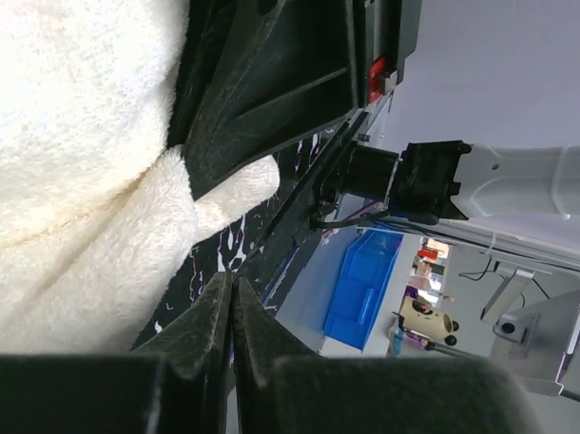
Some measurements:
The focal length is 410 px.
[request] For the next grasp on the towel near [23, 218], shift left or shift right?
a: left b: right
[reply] a
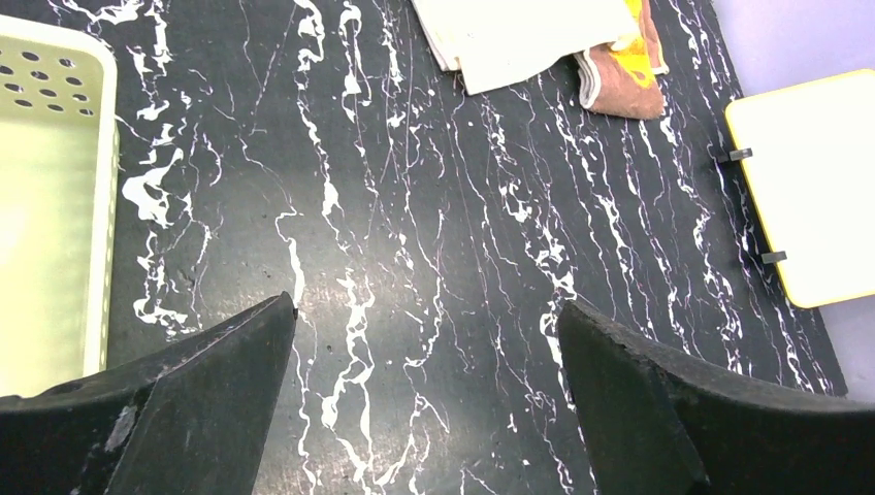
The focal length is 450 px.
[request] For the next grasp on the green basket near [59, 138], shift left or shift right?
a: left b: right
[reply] a
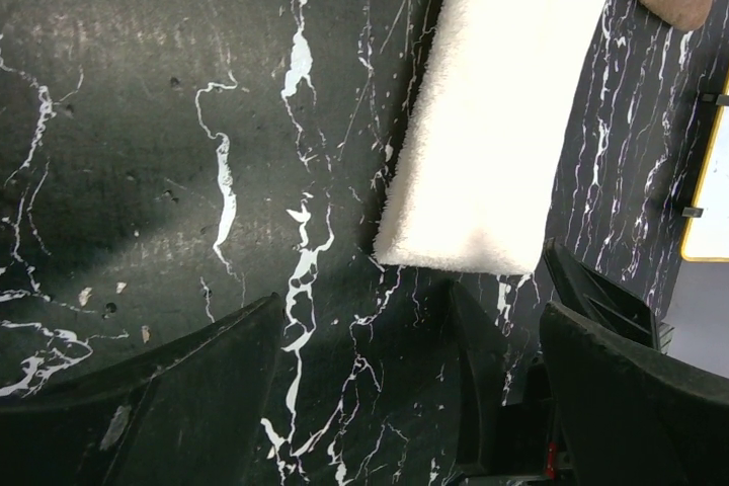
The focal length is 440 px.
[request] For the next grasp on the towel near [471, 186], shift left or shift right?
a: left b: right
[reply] b
